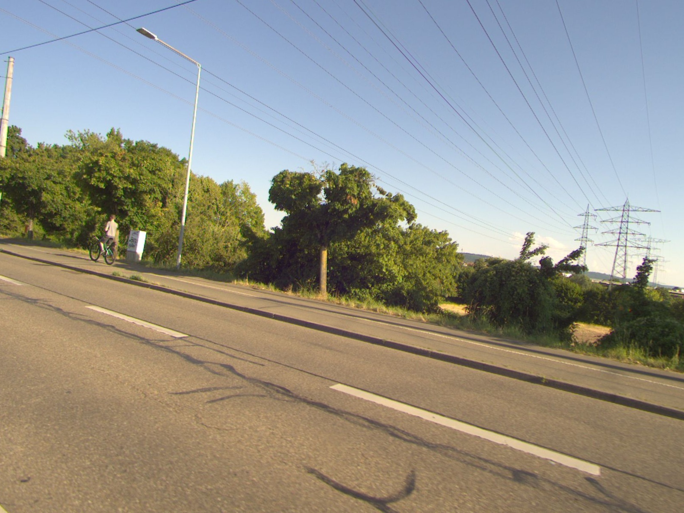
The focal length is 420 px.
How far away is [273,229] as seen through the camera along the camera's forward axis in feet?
57.6

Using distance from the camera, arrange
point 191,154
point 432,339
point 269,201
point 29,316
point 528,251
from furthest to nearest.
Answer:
point 191,154
point 269,201
point 528,251
point 432,339
point 29,316

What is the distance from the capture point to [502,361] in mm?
7570

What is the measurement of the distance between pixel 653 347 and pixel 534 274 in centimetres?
371

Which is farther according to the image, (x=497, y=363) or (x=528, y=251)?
(x=528, y=251)

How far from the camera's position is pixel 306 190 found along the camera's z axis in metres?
13.7

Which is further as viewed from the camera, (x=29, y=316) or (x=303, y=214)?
(x=303, y=214)

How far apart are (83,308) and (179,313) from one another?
69.3 inches

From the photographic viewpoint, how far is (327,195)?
13157mm

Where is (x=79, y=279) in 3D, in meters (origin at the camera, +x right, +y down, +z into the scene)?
(-7.93, 0.68, 13.25)

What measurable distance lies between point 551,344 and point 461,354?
337 centimetres

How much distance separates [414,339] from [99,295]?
7518mm

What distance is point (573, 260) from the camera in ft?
45.3

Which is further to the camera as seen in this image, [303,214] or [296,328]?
[303,214]

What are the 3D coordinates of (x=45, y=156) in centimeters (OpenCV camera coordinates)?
(-3709, -1208, 5555)

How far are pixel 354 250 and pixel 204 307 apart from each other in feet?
23.8

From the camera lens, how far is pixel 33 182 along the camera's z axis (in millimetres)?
24762

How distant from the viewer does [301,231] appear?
1553 centimetres

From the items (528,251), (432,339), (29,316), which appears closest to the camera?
(29,316)

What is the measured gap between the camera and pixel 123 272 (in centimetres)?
1549

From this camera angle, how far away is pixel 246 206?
56.6 m

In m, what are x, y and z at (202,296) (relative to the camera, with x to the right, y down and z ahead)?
(-3.85, 1.06, 11.93)

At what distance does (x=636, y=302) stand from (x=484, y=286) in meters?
4.62
